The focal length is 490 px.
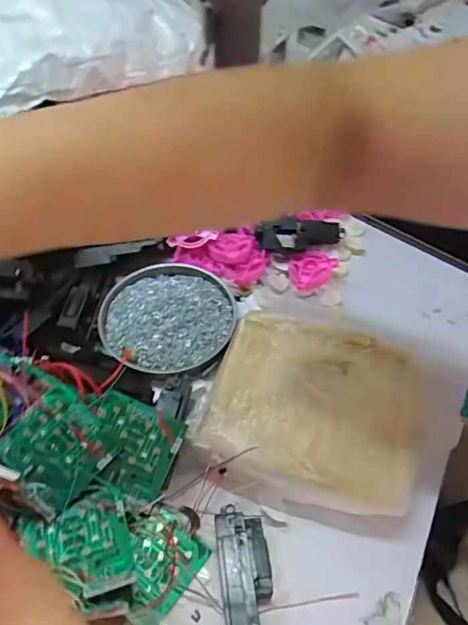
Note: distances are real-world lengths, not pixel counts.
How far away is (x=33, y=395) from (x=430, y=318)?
15.60 inches

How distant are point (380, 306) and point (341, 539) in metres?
0.25

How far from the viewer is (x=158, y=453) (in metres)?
0.39

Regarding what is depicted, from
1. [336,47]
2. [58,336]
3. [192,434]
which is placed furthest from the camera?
[336,47]

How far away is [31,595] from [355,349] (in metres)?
0.32

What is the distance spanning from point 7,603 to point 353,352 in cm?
32.8

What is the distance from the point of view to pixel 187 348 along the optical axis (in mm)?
483

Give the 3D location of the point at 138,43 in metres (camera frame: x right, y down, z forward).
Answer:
(-0.111, -0.313, 0.567)

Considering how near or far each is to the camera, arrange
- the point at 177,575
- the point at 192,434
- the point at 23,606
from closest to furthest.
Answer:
the point at 23,606 < the point at 177,575 < the point at 192,434

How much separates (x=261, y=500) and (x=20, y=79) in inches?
18.22

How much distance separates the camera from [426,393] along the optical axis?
42.6 centimetres

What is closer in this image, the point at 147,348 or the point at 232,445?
the point at 232,445

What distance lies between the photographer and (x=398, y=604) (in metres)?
0.36

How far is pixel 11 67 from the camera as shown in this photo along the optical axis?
19.32 inches

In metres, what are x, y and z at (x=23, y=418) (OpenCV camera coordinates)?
(-0.158, 0.080, 0.366)

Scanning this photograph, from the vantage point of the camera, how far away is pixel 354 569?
376 mm

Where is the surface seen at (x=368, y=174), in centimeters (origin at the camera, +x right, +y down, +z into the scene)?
(7.5, -7.7, 27.3)

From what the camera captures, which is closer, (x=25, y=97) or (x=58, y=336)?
(x=58, y=336)

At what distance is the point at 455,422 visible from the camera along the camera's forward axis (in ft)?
1.31

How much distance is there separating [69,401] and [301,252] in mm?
306

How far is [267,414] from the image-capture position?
0.41 m

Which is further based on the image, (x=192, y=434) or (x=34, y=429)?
(x=192, y=434)

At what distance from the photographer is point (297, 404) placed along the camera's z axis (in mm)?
413
